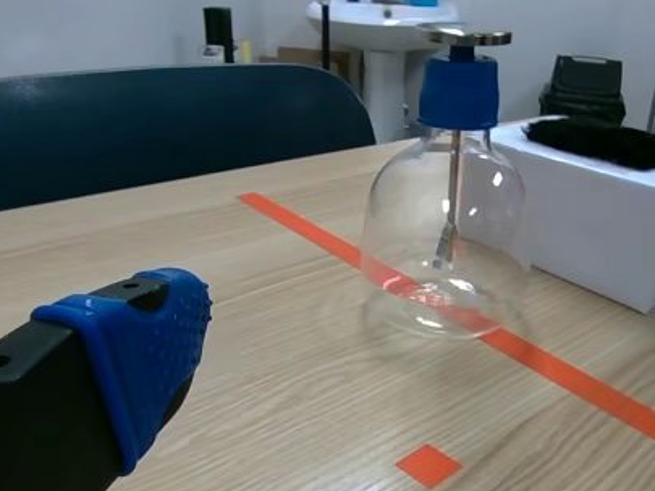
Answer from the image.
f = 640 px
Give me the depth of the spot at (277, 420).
Close to 0.278 m.
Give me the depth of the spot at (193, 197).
Close to 0.540 m.
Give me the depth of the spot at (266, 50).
Close to 2.359 m.
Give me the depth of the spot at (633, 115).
Close to 2.594 m.
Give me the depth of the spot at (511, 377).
Close to 0.307 m.
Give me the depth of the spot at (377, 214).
Close to 0.337 m.
